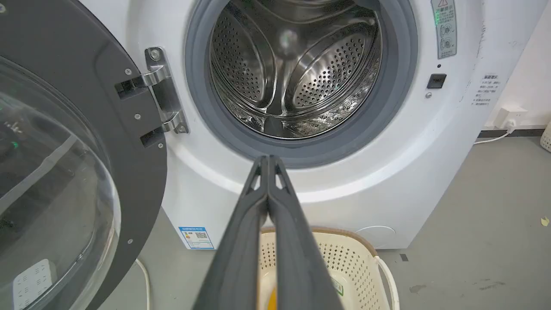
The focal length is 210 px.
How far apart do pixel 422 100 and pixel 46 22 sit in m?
0.473

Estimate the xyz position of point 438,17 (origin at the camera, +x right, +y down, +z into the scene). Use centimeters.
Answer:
(21.2, -17.1, 25.5)

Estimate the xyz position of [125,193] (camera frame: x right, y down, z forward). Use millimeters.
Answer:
(-206, 61, 291)

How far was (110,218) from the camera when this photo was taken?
22.6cm

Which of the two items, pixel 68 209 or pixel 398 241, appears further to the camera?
pixel 398 241

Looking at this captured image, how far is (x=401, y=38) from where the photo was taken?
0.887 ft

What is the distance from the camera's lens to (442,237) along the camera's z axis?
0.601 m

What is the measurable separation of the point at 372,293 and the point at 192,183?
1.432 feet

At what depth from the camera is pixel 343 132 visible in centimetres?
41.1

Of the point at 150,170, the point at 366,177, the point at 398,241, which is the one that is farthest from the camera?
the point at 398,241

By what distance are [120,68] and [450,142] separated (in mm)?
499

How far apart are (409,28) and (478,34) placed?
0.288 feet

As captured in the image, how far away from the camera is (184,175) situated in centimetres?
41.5

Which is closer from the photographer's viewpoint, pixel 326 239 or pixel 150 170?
pixel 150 170

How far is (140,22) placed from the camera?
0.271 metres

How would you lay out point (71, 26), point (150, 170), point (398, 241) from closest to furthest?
point (71, 26) < point (150, 170) < point (398, 241)

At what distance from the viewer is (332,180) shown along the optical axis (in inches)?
17.02

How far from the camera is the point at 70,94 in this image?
0.214 metres

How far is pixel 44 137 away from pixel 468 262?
890mm

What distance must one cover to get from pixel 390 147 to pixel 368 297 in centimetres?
32.5

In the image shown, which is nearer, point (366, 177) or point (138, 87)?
point (138, 87)

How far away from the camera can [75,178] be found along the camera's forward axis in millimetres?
231

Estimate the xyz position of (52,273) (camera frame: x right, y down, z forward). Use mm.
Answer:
(-283, 159, 253)
